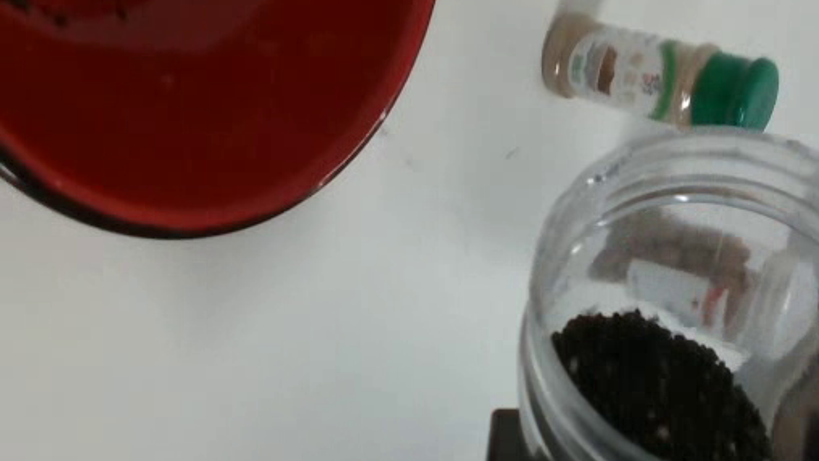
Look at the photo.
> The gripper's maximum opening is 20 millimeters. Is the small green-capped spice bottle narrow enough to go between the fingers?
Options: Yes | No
No
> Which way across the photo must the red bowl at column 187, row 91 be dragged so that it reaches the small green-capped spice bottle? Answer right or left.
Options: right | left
right
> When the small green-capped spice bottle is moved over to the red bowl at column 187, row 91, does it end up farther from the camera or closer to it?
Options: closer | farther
closer
